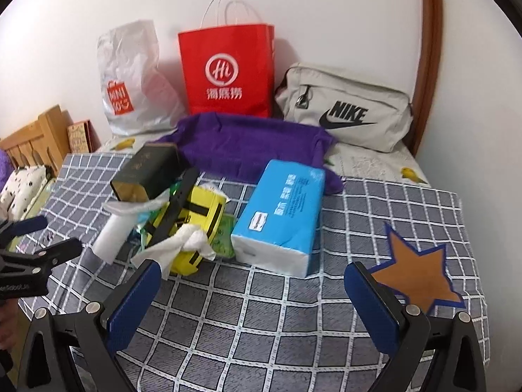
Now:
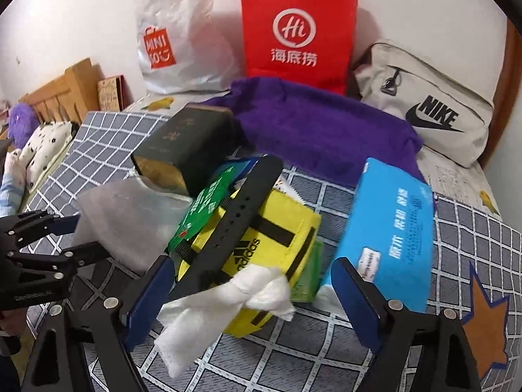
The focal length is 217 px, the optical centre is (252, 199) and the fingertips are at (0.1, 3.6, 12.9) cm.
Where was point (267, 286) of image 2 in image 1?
[193, 233]
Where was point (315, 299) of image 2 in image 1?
[235, 254]
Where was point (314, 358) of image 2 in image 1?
[242, 295]
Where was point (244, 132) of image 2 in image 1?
[187, 159]
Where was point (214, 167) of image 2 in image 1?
[168, 185]
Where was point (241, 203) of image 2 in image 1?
[177, 196]
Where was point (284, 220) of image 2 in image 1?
[202, 201]
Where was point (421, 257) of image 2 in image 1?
[302, 213]
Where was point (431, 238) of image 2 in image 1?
[315, 202]
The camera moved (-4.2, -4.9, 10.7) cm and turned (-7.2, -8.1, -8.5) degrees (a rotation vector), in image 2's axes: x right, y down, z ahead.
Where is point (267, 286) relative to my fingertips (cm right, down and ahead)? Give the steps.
Match in image 1: (193, 233)
Lens distortion: small
With the camera's turn undone = (193, 233) rotated by (7.2, 8.1, 8.5) degrees = (223, 198)
Disparity in y = 198 − 286 = -88 px
Pixels from centre = 198 − 199 = -1 px
Depth = (focal length × move down − pixels from centre × move ahead) / disparity = (217 × (-4.9) − (-1) × 10.7) / (-88) = (-1063.3 − (-10.7)) / (-88) = -1052.6 / (-88) = 12.0 cm
Right of the camera ≈ 0.9 cm
Down from the camera ≈ 5.0 cm
Offset = (right, down, depth) − fingertips = (0.9, 5.0, 12.0) − (0.1, 3.6, 12.9) = (0.8, 1.4, -0.9) cm
Is that point where the fingertips would close? maybe
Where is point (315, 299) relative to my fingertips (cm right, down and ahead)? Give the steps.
Match in image 1: (235, 254)
Lens distortion: too large to triangulate
Estimated depth ≈ 15.4 cm
Right of the camera ≈ 5.0 cm
Down from the camera ≈ 7.9 cm
Offset = (right, down, depth) − fingertips = (5.0, 7.9, 15.4) − (0.1, 3.6, 12.9) = (4.9, 4.3, 2.5) cm
Is that point where the fingertips would close? no
